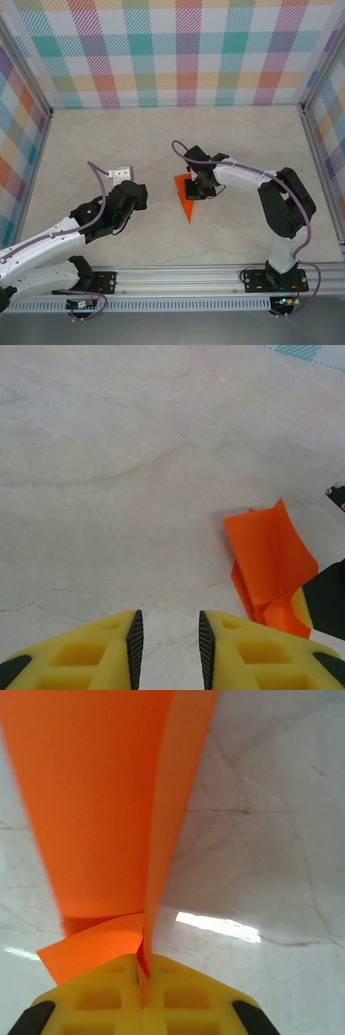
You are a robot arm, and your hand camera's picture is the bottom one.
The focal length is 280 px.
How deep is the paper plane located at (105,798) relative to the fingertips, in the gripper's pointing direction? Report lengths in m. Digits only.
0.038
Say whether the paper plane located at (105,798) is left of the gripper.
yes
